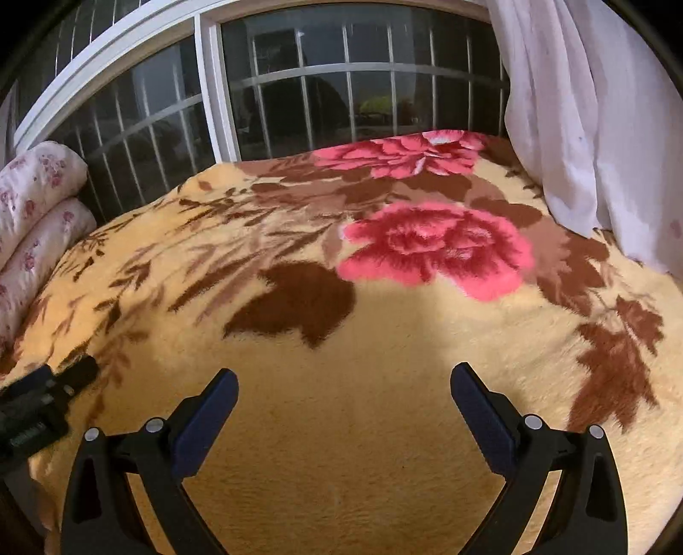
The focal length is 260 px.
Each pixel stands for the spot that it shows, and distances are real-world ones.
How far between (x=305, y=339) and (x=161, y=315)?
0.470 ft

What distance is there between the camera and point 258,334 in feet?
0.592

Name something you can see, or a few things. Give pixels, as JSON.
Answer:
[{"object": "barred window", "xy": [299, 98]}, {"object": "curtain", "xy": [598, 128]}]

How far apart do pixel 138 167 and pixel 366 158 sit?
66.6 centimetres

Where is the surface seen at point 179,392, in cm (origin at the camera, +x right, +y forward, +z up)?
(-11.1, 14.3, -6.5)

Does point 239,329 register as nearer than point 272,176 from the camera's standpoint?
Yes

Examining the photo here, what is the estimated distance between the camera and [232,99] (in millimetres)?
468

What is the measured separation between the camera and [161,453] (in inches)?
2.01

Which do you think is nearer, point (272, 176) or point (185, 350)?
point (185, 350)

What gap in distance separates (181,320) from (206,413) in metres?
0.149

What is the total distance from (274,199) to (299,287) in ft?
0.661

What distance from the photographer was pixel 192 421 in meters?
0.068

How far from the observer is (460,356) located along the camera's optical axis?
14.9 centimetres

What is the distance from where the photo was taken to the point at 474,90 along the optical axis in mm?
481

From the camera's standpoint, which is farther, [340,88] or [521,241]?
[340,88]

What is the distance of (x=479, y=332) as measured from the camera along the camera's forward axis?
16.3 cm

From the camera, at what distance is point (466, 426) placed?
113 mm

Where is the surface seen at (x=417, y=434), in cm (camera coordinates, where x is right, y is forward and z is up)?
(3.6, 11.4, -6.9)
